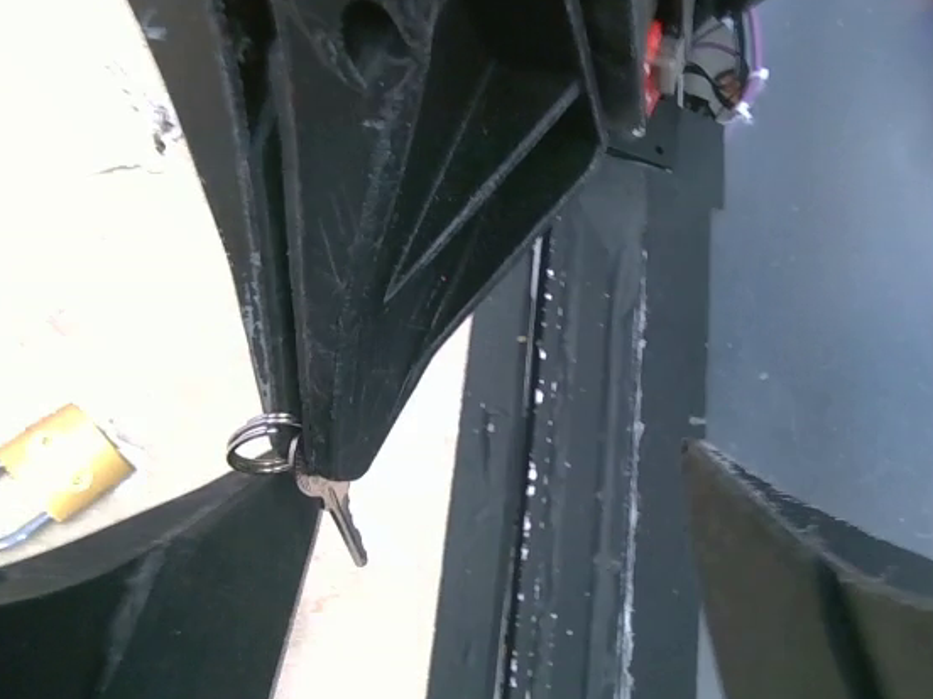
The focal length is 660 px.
Operator: Suppose a leash fixed at the camera lets a toy go as far as the key @ (332, 492) at most. Could the toy get to the padlock?
Robot: no
Operator: Counting objects from the left edge of the photo, would the key @ (332, 492) be counted before the padlock?
Robot: no
Operator: If someone said the camera shows the padlock on the gripper's left, would you disagree or agree?
Robot: agree
Operator: If the padlock and the key @ (332, 492) were lined up directly in front of the lens without changing how far each is from it, which would be at least partly hidden, the padlock or the key @ (332, 492)?
Robot: the padlock
